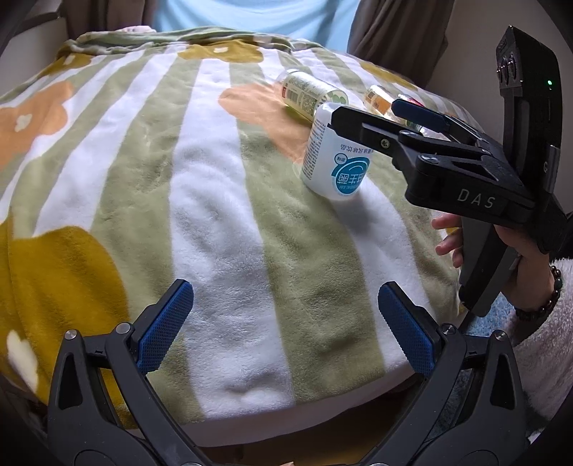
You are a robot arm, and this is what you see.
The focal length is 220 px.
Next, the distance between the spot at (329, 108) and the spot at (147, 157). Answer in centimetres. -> 17.4 cm.
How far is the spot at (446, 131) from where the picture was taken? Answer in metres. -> 0.139 m.
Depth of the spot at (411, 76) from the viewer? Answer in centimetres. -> 102.7 cm.
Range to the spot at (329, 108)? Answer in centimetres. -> 16.2 cm.
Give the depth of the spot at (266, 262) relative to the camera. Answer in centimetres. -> 14.8 cm.
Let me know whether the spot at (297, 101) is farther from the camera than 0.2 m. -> Yep.
